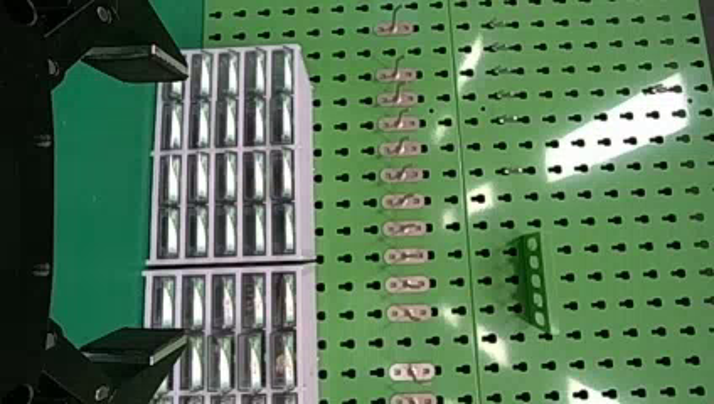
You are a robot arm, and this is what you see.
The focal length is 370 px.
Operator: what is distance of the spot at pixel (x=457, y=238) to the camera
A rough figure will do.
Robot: 650 mm
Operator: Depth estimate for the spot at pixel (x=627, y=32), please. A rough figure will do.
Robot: 700 mm
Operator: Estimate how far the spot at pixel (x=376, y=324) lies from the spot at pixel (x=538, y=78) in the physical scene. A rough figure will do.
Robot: 551 mm
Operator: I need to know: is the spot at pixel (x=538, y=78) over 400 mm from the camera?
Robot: Yes
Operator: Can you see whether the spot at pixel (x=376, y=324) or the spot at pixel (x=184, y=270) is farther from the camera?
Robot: The spot at pixel (x=376, y=324)
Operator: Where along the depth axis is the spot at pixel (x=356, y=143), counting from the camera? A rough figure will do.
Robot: 679 mm
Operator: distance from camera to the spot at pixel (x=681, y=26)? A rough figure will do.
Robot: 699 mm
